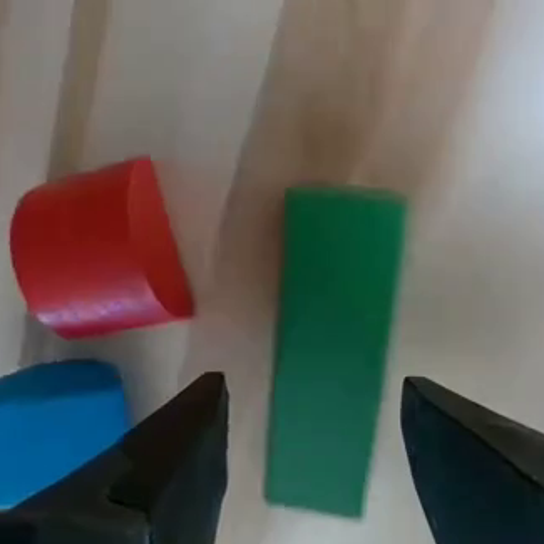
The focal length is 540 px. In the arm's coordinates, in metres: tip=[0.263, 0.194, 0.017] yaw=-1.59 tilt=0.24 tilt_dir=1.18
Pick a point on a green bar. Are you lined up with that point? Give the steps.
Green bar: at (333, 369)
Spot straight below the gripper: (324, 375)
Gap right in the image ~ 0.002 m
Gap up in the image ~ 0.002 m
Image right, in the arm's axes = (cos(yaw), sin(yaw)) = (cos(-1.59), sin(-1.59)) = (-0.019, -1.000)
Image up, in the arm's axes = (-sin(yaw), cos(yaw)) = (1.000, -0.019)
Move = gap right * image right + gap up * image up = 0.002 * (-0.019, -1.000) + 0.002 * (1.000, -0.019) = (0.002, -0.002) m
New position = tip + move = (0.263, 0.194) + (0.002, -0.002) = (0.265, 0.192) m
Distance to move = sqrt(0.002**2 + (-0.002)**2) = 0.003 m
Lined up (within 0.02 m)? 0.003 < 0.02, so yes
